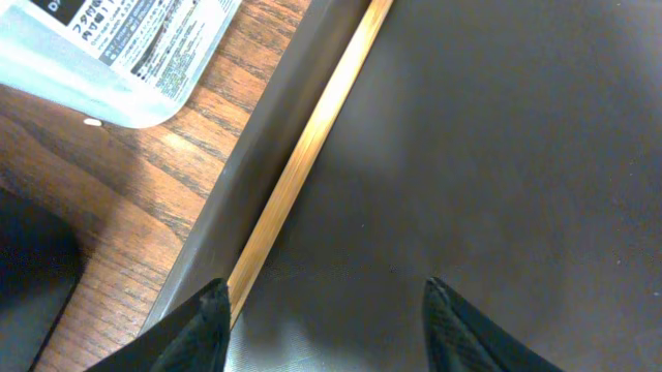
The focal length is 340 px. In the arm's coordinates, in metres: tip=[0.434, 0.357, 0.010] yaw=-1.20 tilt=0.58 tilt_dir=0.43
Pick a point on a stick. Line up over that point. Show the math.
Stick: pixel (345, 72)
Where the gripper would land: (329, 294)
Error right in the image ~ 0.005 m
Error up in the image ~ 0.077 m
Image right, in the arm's axes = (cos(yaw), sin(yaw)) = (cos(-1.20), sin(-1.20)) = (0.362, -0.932)
Image up, in the arm's axes = (-sin(yaw), cos(yaw)) = (0.932, 0.362)
Move = error right * image right + error up * image up = 0.005 * (0.362, -0.932) + 0.077 * (0.932, 0.362) = (0.074, 0.023) m
Target = tip + move = (0.434, 0.357) + (0.074, 0.023) = (0.508, 0.380) m
Length of the move = sqrt(0.074**2 + 0.023**2) = 0.077 m
Already lined up (within 0.02 m)? 0.077 >= 0.02, so no
